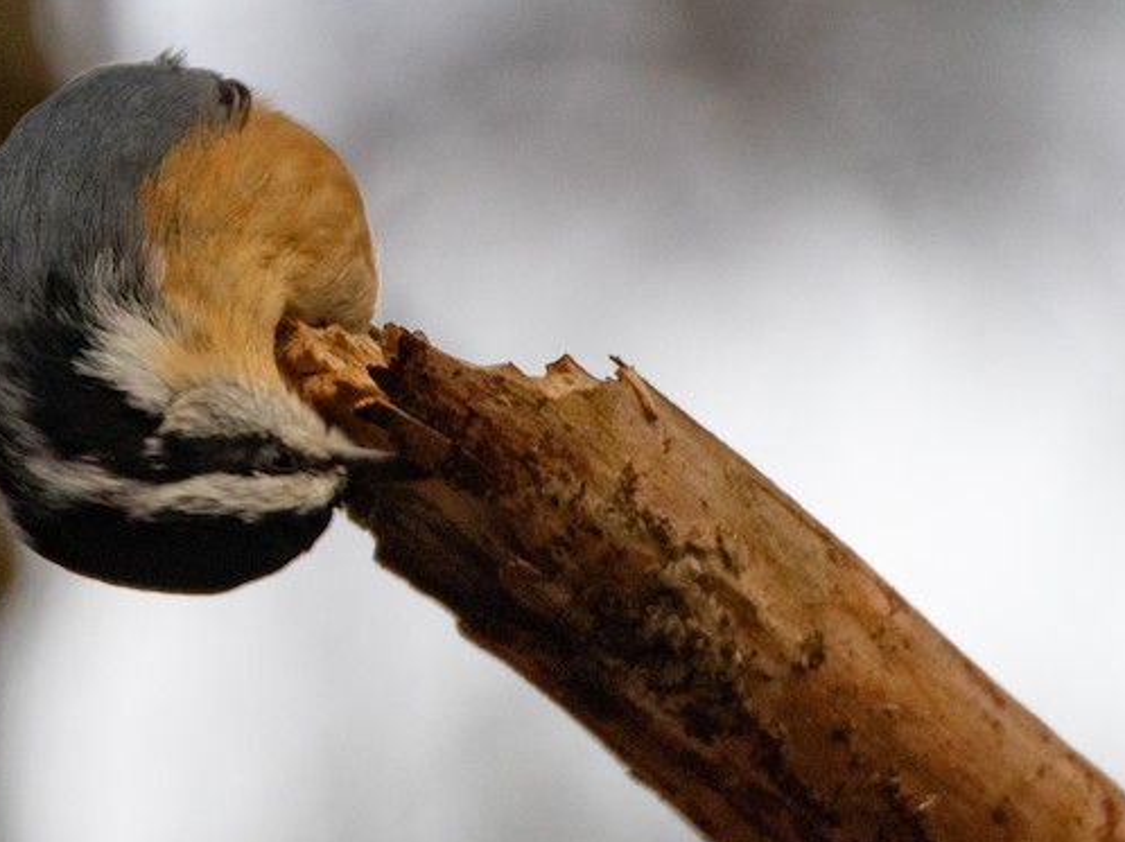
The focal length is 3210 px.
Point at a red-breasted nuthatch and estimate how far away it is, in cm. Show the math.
Location: (150, 328)
Endpoints: (145, 62), (157, 588)
Size in pixels = sqrt((157 - 145)^2 + (588 - 62)^2) = 526 px
Physical size ≈ 5.8 cm
Distance = focal length * physical size / size in pixels = 3210 * 5.8 / 526 = 35.4 cm
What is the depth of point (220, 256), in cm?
35.8
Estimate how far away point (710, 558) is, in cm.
34.8
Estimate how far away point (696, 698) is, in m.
0.351
